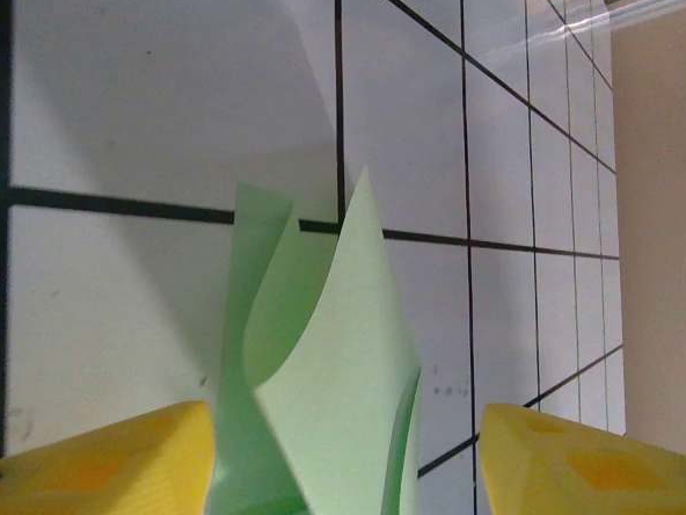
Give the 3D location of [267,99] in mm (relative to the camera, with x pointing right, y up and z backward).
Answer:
(-23, 48, -138)

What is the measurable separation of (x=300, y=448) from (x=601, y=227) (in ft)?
1.451

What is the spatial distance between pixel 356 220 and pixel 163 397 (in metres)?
0.087

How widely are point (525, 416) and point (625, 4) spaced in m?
0.668

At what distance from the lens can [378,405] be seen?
172 mm

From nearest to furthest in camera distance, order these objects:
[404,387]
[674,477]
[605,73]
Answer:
[674,477]
[404,387]
[605,73]

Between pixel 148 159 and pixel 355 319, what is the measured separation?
8.8 cm

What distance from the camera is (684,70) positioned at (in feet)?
1.765

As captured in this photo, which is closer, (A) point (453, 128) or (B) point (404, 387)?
(B) point (404, 387)

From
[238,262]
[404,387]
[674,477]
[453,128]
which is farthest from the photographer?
[453,128]

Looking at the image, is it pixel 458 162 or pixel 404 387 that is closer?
pixel 404 387

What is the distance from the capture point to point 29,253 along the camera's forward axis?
8.9 cm

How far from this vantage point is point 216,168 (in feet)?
0.404

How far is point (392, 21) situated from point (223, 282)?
0.136 m

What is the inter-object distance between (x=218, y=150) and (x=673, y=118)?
61.0 centimetres

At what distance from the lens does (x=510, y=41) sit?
0.293 metres

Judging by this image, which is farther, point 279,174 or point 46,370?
point 279,174

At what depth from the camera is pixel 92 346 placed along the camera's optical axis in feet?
0.321

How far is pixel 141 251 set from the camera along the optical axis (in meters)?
0.107

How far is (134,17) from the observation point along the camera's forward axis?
0.108 meters

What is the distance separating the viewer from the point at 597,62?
48.9 cm

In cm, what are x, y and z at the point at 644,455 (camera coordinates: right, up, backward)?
(4.6, -3.0, -7.0)

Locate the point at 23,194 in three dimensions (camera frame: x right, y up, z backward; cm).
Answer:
(-6.3, 1.2, -8.9)
